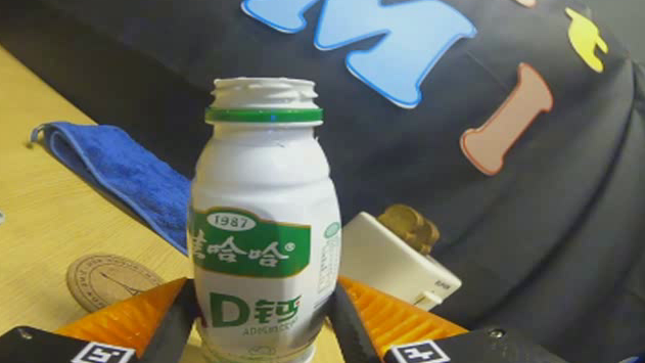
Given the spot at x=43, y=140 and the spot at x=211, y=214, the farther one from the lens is the spot at x=43, y=140.
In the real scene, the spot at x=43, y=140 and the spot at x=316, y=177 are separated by 36cm, point to point.
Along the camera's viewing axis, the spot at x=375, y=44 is 48cm out.
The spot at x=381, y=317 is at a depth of 11cm.
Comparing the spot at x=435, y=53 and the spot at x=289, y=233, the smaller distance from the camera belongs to the spot at x=289, y=233.
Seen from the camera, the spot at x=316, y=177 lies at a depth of 11cm.
